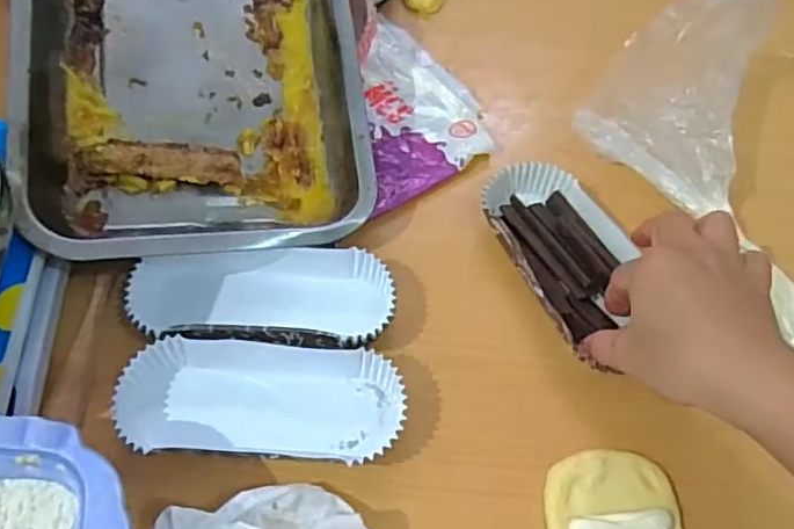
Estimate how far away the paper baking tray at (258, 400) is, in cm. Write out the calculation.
Edge pixels: (114, 391), (406, 408)
Real span ~ 16.1 cm
Apparent span = sqrt((406 - 114)**2 + (408 - 391)**2) = 292 px
Focal length ~ 670 px
Depth = focal length * real span / apparent span = 670 * 16.1 / 292 = 36.9 cm
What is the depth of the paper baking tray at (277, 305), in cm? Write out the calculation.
Edge pixels: (124, 298), (395, 298)
Real span ~ 15.9 cm
Apparent span = 395 - 124 = 271 px
Depth = focal length * real span / apparent span = 670 * 15.9 / 271 = 39.3 cm
